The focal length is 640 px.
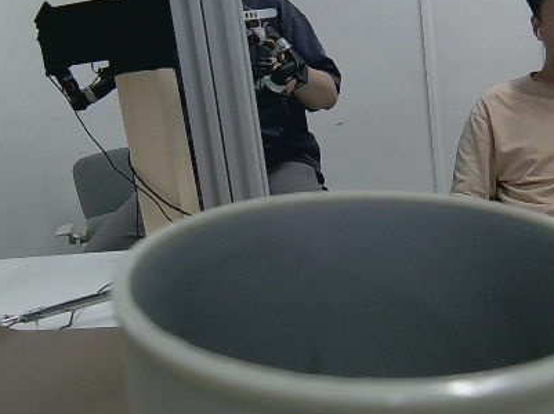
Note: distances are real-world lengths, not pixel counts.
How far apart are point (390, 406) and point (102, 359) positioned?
2.071 ft

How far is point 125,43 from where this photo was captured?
4.242 feet

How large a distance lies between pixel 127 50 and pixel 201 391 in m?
1.300

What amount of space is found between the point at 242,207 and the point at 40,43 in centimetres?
133.9

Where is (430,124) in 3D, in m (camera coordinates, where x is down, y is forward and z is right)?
(-0.318, 2.445, 0.592)

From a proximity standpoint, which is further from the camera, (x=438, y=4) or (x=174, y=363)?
(x=438, y=4)

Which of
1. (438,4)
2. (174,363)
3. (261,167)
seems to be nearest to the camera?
(174,363)

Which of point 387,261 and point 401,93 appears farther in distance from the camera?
point 401,93

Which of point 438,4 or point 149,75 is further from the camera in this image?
point 438,4

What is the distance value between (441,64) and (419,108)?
182 mm

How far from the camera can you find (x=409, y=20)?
2.364 m

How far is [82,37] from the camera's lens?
51.63 inches

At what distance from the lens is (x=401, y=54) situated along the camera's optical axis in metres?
2.400

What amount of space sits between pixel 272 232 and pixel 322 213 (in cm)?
1.1

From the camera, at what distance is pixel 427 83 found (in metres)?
2.408

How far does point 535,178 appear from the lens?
4.752 ft

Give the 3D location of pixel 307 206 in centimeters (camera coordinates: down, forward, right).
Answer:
(0.0, 13.6, 0.7)

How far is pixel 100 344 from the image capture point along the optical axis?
697 mm

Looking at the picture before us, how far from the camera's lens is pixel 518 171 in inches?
58.29

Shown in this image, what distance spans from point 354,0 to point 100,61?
1336 mm

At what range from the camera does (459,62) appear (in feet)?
7.761

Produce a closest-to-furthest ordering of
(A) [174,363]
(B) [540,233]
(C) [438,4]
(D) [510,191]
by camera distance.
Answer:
1. (A) [174,363]
2. (B) [540,233]
3. (D) [510,191]
4. (C) [438,4]

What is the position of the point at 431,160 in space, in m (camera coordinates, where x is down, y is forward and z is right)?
(-0.181, 2.476, 0.606)
